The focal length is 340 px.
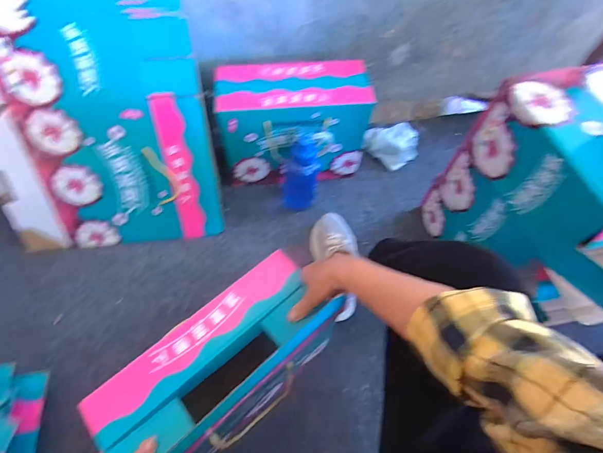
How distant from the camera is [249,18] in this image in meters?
0.755

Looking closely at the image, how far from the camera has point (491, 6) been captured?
874 mm

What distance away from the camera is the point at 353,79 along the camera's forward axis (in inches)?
30.77

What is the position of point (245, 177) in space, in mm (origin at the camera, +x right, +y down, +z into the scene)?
(-148, -129, 900)

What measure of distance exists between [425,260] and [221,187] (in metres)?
0.616

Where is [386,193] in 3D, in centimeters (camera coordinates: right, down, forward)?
(24.3, -9.3, 97.9)

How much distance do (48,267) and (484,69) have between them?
128.1cm

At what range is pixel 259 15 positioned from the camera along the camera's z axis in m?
0.754

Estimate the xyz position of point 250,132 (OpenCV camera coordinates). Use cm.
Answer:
(-11.3, -20.8, 76.0)

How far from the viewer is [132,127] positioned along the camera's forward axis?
689 millimetres

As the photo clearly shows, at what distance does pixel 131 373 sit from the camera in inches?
17.89

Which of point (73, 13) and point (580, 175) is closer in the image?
point (580, 175)

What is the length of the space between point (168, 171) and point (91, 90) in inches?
7.96

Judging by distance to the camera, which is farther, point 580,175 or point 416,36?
point 416,36

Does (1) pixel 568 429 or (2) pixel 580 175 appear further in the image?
(2) pixel 580 175

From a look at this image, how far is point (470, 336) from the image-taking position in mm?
256

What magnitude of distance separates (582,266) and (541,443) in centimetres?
36.5

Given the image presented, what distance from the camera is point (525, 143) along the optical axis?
1.657 ft

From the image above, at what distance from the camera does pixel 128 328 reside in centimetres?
73.8

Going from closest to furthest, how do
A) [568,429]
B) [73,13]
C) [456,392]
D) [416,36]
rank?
[568,429] < [456,392] < [73,13] < [416,36]

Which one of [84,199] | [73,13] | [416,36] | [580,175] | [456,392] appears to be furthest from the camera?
[416,36]

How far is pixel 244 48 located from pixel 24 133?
0.495 metres

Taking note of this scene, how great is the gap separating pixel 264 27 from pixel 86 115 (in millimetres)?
425
